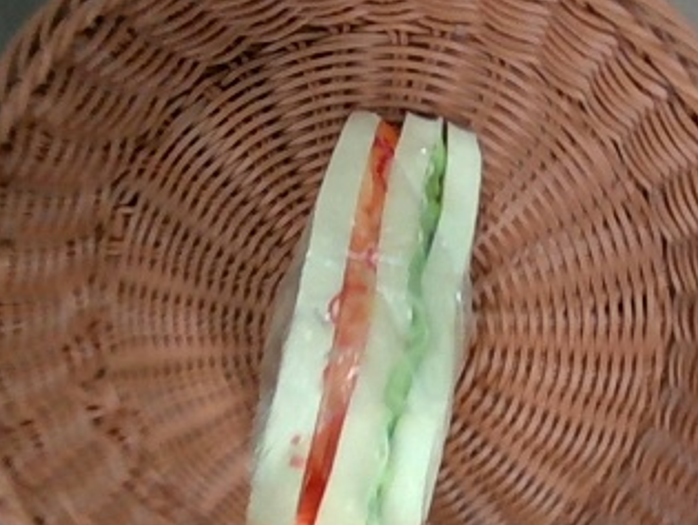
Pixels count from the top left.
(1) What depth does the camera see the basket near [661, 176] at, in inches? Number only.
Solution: 10.8
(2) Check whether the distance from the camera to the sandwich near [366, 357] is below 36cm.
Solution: Yes.
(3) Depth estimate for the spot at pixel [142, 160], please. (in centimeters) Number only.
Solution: 31.1
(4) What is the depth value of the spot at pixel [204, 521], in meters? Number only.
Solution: 0.322
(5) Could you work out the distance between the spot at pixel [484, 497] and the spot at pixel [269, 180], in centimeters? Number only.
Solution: 14.0
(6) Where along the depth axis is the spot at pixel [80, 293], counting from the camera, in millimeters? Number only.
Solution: 315
